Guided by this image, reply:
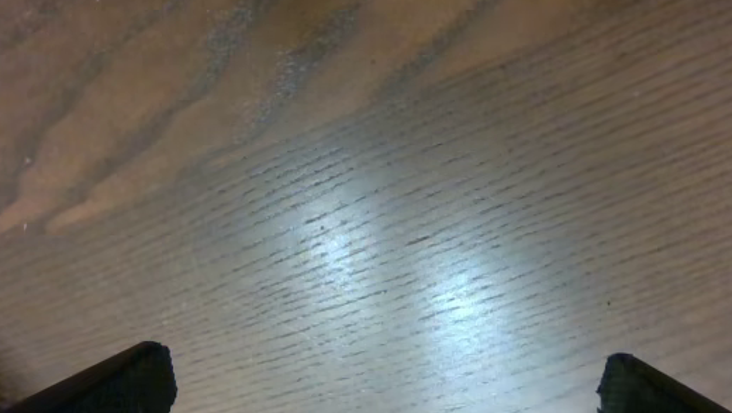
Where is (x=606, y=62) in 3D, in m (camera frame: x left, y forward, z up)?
(-0.071, 0.133, 0.042)

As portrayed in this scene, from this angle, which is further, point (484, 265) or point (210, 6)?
point (484, 265)

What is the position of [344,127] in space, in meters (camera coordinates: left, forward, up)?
(0.007, 0.152, 0.026)

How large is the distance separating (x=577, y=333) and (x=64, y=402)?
0.17 meters

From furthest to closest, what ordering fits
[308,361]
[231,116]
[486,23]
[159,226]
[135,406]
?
[308,361]
[159,226]
[231,116]
[486,23]
[135,406]

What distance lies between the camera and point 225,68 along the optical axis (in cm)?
14.8

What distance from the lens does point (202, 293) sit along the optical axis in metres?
0.19

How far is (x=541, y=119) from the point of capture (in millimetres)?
142

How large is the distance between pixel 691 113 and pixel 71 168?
8.36 inches

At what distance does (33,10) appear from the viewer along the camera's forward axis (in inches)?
5.78

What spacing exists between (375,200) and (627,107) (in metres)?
0.09

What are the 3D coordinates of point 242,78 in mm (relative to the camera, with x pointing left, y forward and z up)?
(39, 149, 41)

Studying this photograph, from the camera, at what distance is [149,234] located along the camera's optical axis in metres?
0.18

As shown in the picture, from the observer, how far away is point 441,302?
0.592 feet

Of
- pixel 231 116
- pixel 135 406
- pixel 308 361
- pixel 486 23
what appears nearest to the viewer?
pixel 135 406

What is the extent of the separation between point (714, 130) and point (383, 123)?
10.3 centimetres

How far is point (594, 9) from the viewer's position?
0.416 ft

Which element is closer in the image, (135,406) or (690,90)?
(135,406)

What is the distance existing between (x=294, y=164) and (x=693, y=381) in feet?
0.61

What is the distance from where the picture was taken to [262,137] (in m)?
0.16

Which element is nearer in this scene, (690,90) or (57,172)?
(690,90)

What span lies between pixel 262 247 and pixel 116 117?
0.222ft

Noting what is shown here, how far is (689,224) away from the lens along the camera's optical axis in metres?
0.15
